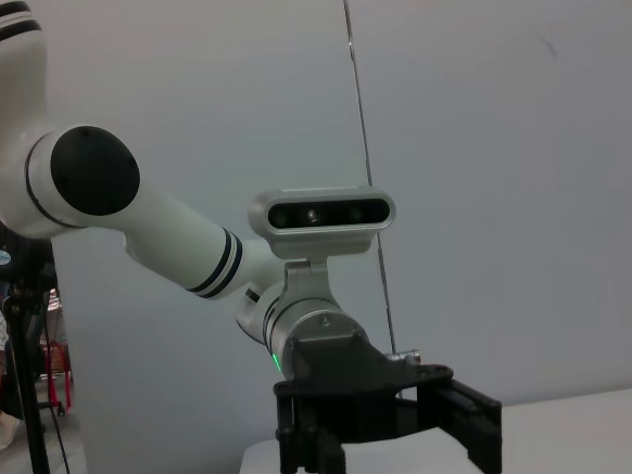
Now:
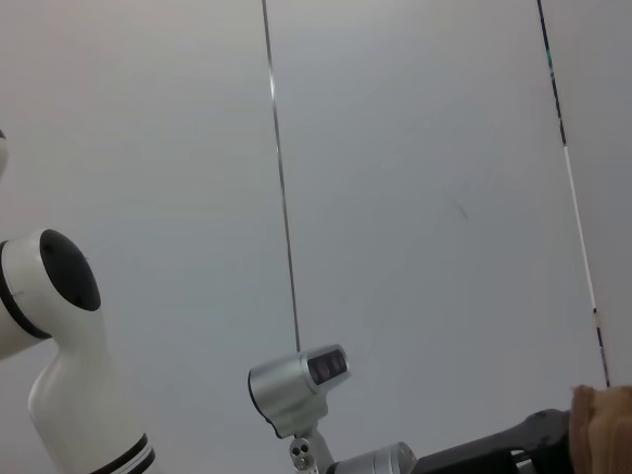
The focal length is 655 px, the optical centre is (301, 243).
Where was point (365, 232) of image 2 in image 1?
[442, 82]
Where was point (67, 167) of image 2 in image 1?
[133, 39]
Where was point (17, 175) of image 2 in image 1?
[88, 51]
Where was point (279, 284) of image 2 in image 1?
[353, 144]
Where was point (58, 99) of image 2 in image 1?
out of view
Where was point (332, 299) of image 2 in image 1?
[409, 156]
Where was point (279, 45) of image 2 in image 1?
out of view
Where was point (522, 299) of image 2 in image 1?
[617, 142]
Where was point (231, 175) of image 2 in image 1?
[297, 32]
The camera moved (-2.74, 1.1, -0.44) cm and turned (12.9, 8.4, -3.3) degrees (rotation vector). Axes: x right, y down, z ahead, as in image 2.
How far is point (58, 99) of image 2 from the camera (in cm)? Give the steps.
Match in image 1: out of view, so can't triangulate
Depth ≈ 79.9 cm
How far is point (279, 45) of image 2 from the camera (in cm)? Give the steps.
Match in image 1: out of view, so can't triangulate
Depth ≈ 85.4 cm
